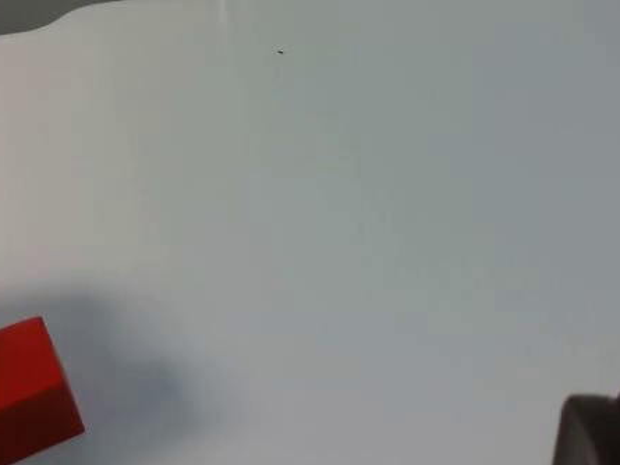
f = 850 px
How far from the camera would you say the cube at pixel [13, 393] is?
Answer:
It's roughly 0.415 m from the lens.
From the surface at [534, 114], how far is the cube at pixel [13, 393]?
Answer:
Straight line: 0.416 m.
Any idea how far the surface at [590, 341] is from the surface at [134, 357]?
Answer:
Straight line: 0.260 m.
